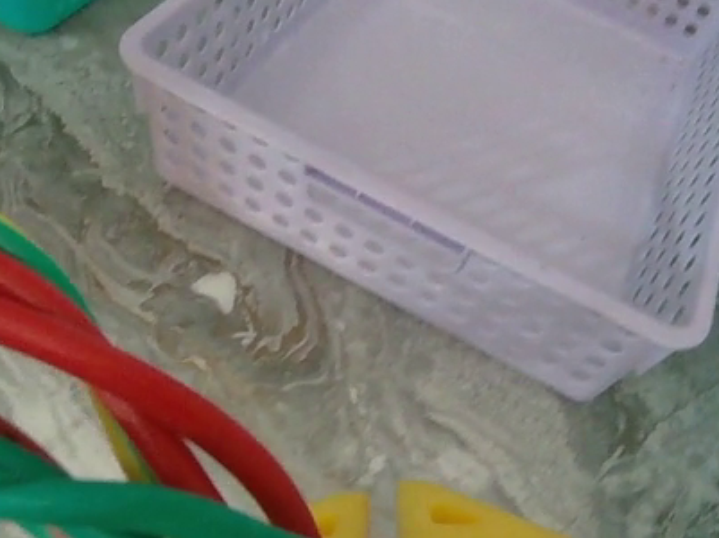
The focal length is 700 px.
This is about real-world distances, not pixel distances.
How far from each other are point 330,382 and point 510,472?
85 mm

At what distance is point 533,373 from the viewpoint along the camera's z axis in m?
0.32

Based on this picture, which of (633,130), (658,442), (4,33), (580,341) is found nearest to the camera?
(580,341)

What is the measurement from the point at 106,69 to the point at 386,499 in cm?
35.5

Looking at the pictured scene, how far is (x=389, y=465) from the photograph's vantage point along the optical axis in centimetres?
28.8

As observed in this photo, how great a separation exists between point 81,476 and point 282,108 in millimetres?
213

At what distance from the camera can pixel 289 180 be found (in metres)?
0.28

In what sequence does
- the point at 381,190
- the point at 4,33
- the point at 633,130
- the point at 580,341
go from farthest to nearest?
the point at 633,130 > the point at 4,33 > the point at 580,341 > the point at 381,190

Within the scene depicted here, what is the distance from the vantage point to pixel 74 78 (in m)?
0.37

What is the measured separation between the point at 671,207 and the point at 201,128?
0.790 ft

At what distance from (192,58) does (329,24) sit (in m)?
0.14

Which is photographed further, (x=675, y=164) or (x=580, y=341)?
(x=675, y=164)

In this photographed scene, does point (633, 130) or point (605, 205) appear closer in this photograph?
point (605, 205)

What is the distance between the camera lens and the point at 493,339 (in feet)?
1.02

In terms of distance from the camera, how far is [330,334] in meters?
0.32

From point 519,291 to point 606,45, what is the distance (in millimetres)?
285

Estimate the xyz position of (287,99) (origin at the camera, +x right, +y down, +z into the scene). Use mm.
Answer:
(-40, -95, 391)

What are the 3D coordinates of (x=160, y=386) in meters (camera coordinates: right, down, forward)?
(-0.017, 0.010, 0.060)

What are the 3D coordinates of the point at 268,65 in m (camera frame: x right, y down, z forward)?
(-0.053, -0.117, 0.402)

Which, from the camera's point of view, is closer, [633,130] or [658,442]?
[658,442]

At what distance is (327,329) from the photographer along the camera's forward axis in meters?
0.32

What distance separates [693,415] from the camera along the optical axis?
12.99 inches

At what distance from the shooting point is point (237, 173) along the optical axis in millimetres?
300
